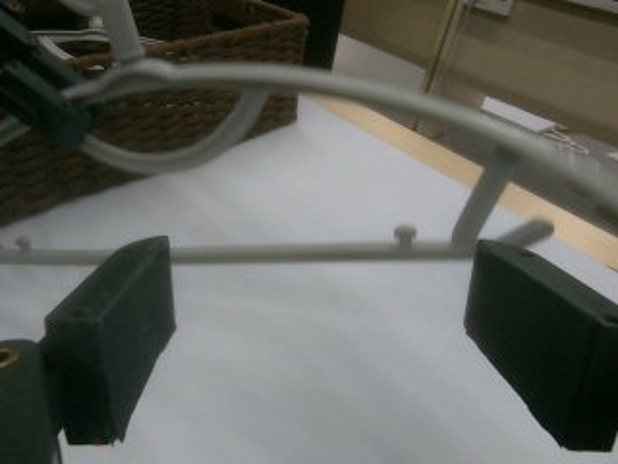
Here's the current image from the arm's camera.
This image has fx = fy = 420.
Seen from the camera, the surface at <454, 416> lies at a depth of 26.4 cm.
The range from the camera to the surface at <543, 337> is 8.1 cm.
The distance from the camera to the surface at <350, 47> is 216.1 cm.
